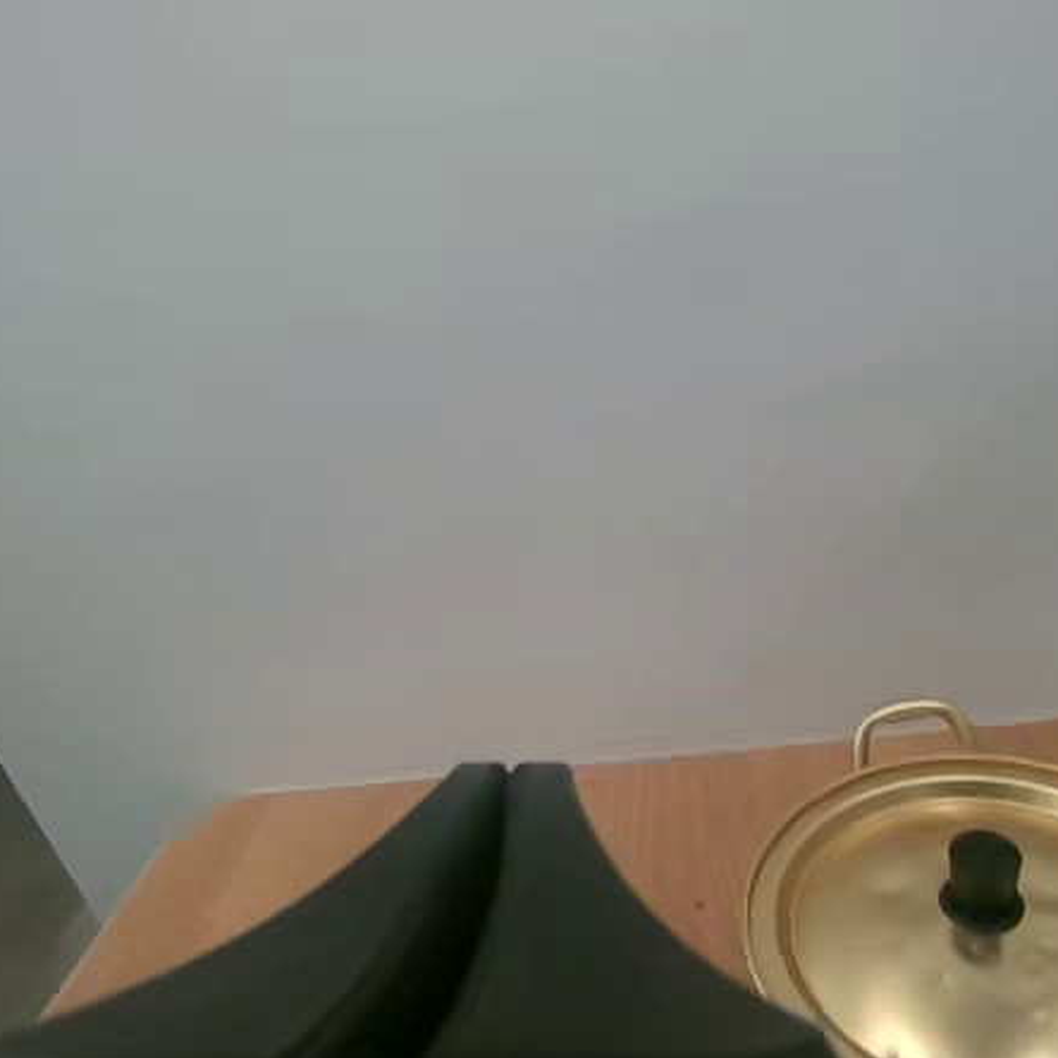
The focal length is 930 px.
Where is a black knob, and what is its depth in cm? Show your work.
Location: (985, 901)
Endpoints: (981, 832), (981, 932)
Size in pixels = 932 - 832 = 100 px
Physical size ~ 3.3 cm
Distance = focal length * physical size / size in pixels = 930 * 3.3 / 100 = 30.7 cm
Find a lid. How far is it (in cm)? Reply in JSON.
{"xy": [1028, 956], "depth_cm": 30.0}
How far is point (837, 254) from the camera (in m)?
0.418
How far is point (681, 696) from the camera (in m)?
0.533
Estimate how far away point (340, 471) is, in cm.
48.2
